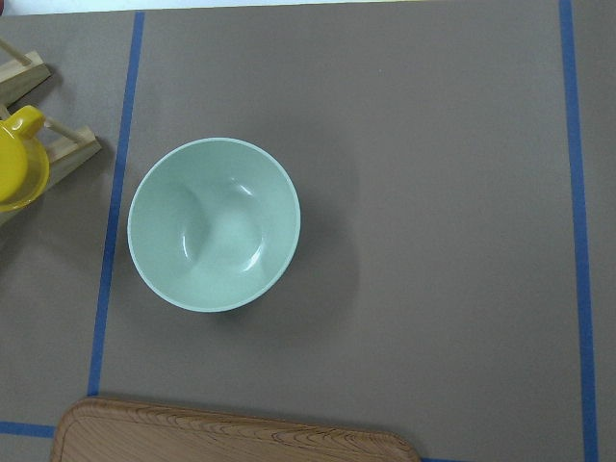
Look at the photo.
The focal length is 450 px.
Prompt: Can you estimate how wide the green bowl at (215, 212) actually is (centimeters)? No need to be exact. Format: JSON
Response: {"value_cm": 13}

